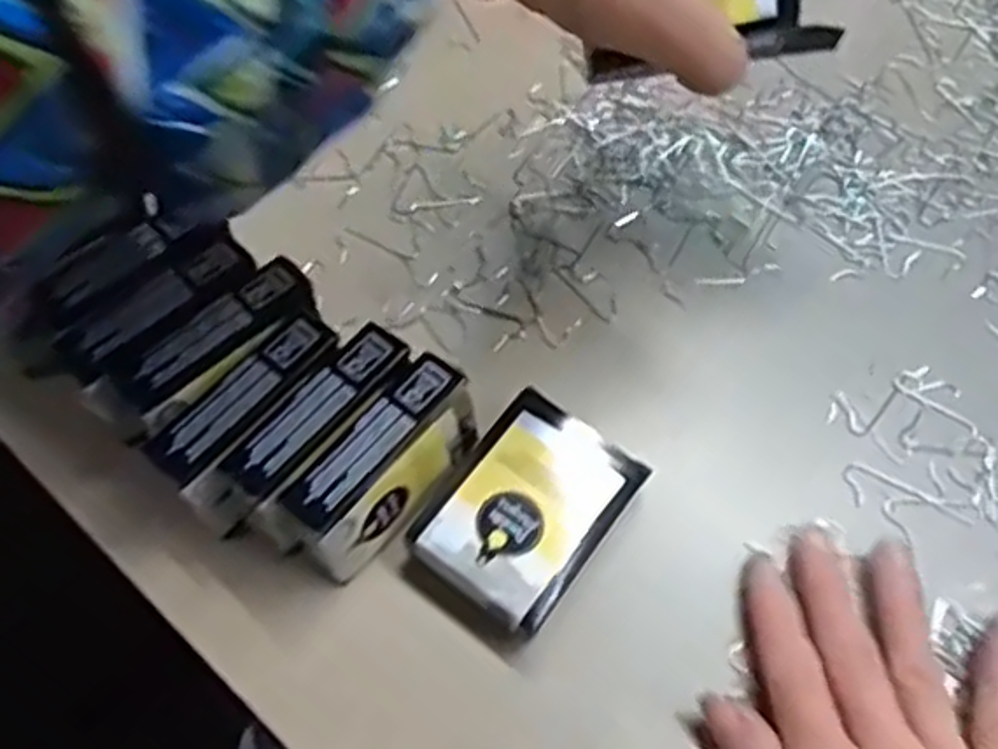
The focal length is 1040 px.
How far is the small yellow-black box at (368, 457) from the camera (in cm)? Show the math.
Edges: (466, 378), (302, 542)
Real size ≈ 8.1 cm
Size in the image = √((466 - 302)² + (542 - 378)²) = 232 px
Distance = focal length × real size / size in the image = 1040 × 8.1 / 232 = 36.3 cm
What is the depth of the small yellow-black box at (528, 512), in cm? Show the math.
Edges: (586, 424), (463, 595)
Real size ≈ 7.5 cm
Size in the image = √((586 - 463)² + (595 - 424)²) = 211 px
Distance = focal length × real size / size in the image = 1040 × 7.5 / 211 = 37.0 cm
